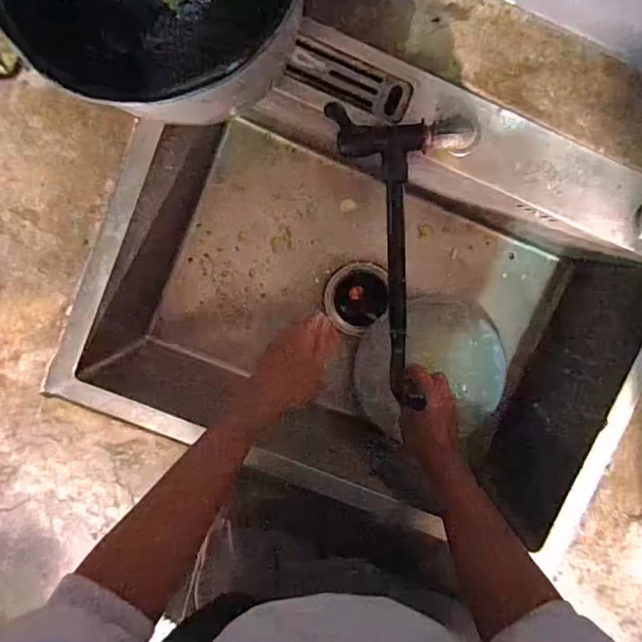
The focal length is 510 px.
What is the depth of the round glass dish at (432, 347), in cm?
73.4
